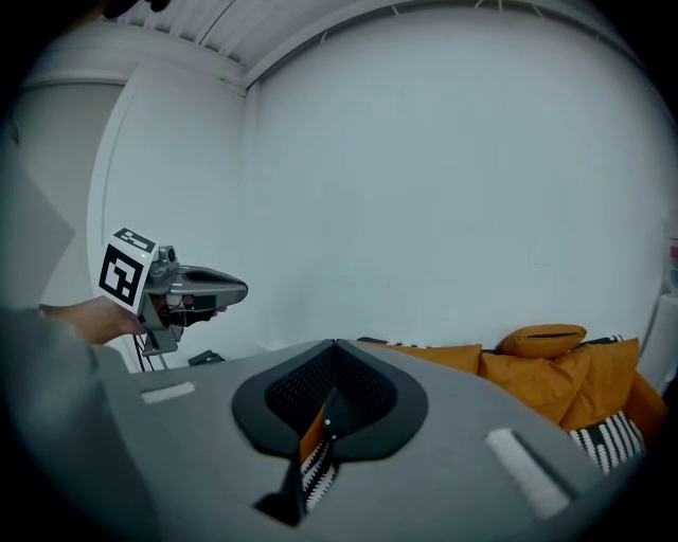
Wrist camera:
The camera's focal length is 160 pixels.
- point [359, 151]/point [466, 188] closer to camera: point [466, 188]
- camera range to point [228, 283] (centimetres): 20.7
- point [370, 227] / point [228, 283] distance (centimetres): 63.4
- point [348, 275] depth estimate (centimetres): 81.2
- direct distance point [385, 339]–point [359, 151] (centimetres): 94.3
- point [466, 188] to point [348, 275] dist (centimetres): 66.0
- measured depth of point [385, 339] (centimetres): 75.6
